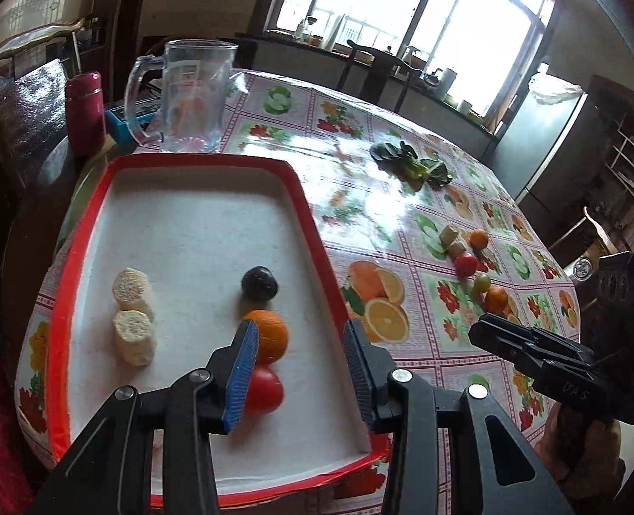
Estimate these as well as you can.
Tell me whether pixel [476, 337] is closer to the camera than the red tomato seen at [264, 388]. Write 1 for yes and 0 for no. 0
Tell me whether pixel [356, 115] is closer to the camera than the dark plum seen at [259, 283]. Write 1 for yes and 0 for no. 0
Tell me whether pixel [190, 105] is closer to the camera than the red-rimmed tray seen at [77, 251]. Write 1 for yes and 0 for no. 0
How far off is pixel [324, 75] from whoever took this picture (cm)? 129.0 cm
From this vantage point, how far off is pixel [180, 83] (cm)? 20.3 cm
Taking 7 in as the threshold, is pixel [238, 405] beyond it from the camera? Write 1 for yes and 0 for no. 0
